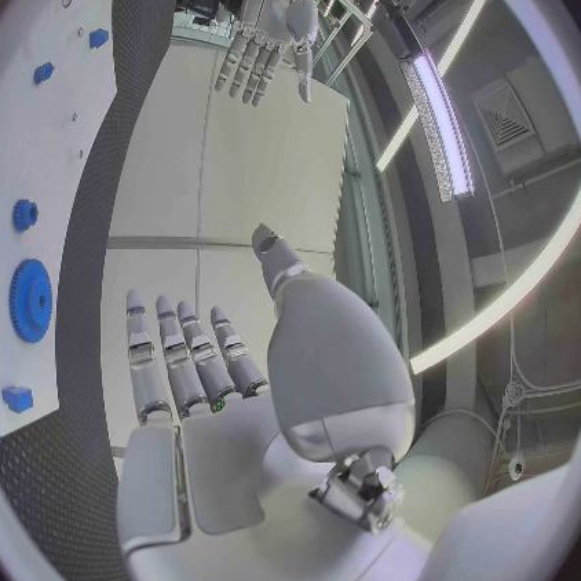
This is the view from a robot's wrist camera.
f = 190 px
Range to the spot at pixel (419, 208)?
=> Around 70.4 in.
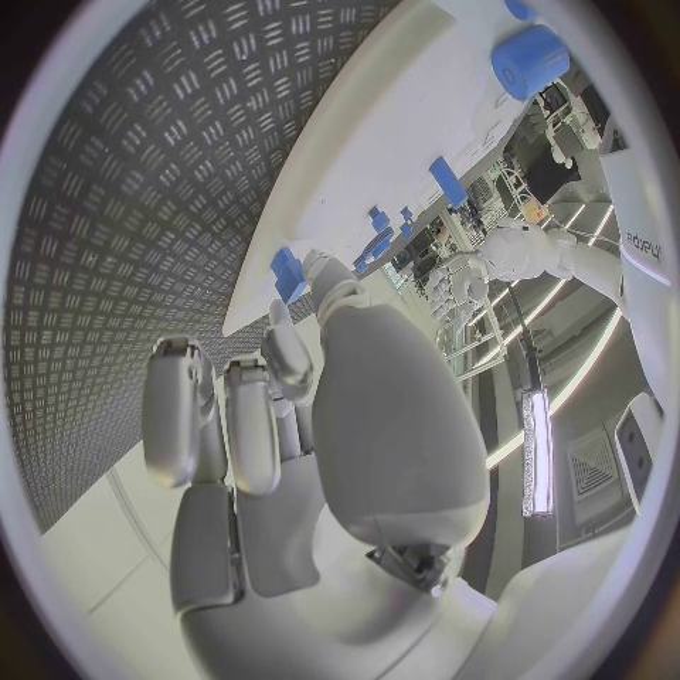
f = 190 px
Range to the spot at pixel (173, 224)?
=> Around 2.0 in.
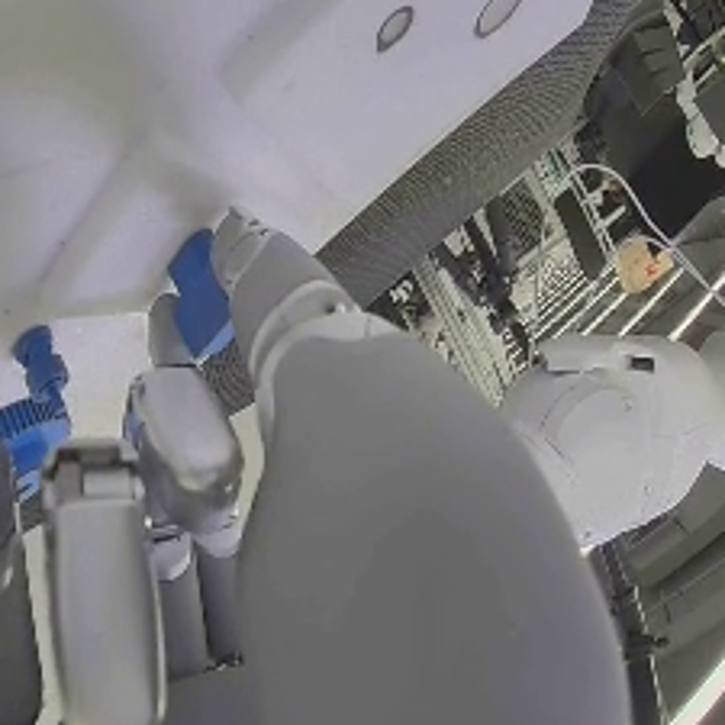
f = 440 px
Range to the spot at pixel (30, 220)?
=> Around 2.9 in.
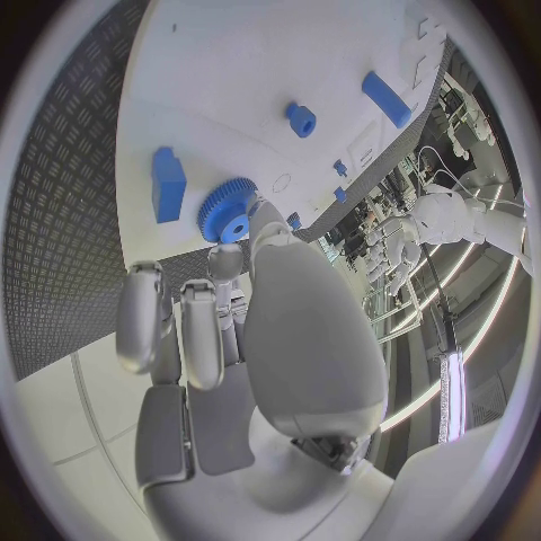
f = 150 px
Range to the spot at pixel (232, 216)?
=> Around 4.4 in.
